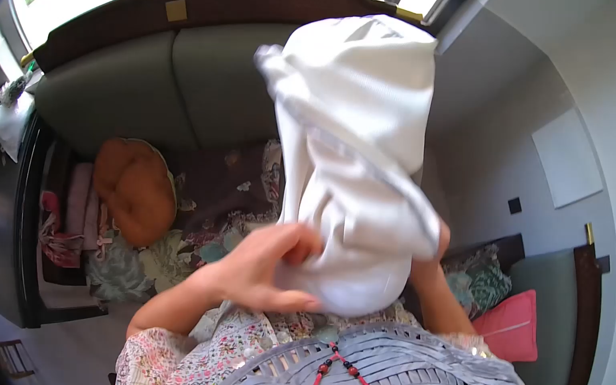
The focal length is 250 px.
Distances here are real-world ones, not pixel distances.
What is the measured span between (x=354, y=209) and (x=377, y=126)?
92 mm

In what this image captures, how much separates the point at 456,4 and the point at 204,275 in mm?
1040

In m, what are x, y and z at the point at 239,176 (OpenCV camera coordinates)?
(-0.255, -0.059, 0.885)

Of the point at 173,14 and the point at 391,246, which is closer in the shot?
the point at 391,246

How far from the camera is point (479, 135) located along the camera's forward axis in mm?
1066

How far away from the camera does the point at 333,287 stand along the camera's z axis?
0.224m

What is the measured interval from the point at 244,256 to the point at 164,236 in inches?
28.27

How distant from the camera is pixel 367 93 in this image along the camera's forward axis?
23.4cm

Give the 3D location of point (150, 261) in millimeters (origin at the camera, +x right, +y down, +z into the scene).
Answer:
(-572, 246, 730)

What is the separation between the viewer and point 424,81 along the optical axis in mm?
257

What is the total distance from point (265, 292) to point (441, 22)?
1004mm

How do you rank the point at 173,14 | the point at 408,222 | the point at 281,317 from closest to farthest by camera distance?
the point at 408,222 → the point at 281,317 → the point at 173,14

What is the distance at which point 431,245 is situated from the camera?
0.198 metres

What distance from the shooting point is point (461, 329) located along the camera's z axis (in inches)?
11.31

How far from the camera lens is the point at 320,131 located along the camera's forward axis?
8.83 inches

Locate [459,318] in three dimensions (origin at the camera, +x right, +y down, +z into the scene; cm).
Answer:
(23.1, 20.2, 29.6)

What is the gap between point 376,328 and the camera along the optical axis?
8.69 inches

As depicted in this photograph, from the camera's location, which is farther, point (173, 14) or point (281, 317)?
point (173, 14)

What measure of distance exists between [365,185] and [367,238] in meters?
0.045

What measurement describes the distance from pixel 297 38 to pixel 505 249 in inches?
57.34

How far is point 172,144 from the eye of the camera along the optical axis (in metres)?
0.814

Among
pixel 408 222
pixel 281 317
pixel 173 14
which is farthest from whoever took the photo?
pixel 173 14
